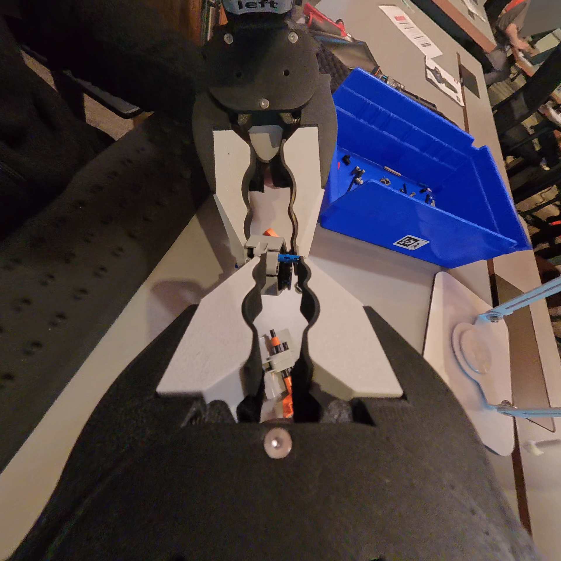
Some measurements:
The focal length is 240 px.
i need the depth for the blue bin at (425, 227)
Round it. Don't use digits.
thirty centimetres
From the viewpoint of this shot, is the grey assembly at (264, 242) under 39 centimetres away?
yes
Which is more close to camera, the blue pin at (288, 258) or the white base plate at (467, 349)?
the blue pin
